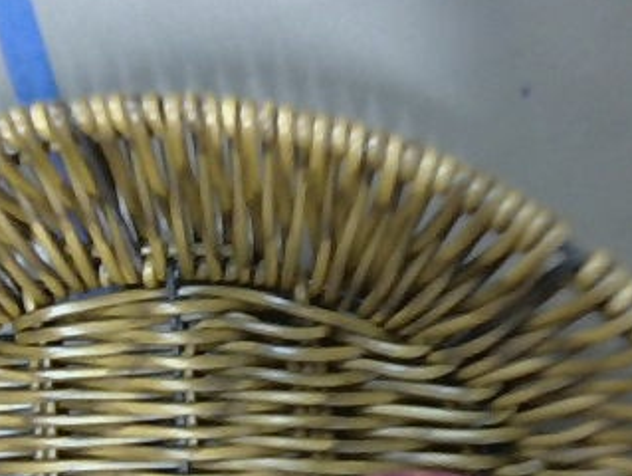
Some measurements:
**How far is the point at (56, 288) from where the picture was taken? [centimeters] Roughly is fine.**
20

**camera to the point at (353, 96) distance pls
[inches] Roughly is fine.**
8

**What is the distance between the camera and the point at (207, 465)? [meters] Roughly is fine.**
0.20

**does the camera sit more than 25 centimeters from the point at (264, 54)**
no

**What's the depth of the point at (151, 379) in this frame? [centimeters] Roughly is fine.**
20

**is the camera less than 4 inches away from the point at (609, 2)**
no

